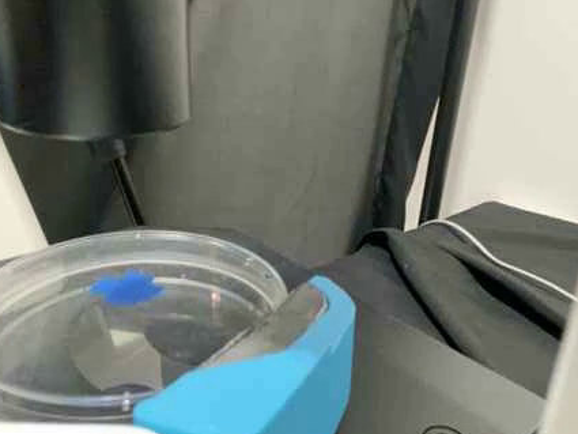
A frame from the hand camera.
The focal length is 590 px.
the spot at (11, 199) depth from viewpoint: 26.1 centimeters
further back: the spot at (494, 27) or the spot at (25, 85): the spot at (494, 27)
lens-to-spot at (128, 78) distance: 13.1 centimeters
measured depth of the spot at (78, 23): 12.5 centimeters
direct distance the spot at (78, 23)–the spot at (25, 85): 1.8 centimeters
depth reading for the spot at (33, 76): 13.0 centimeters
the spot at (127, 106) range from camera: 13.3 centimeters
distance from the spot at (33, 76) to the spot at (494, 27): 80.4 centimeters
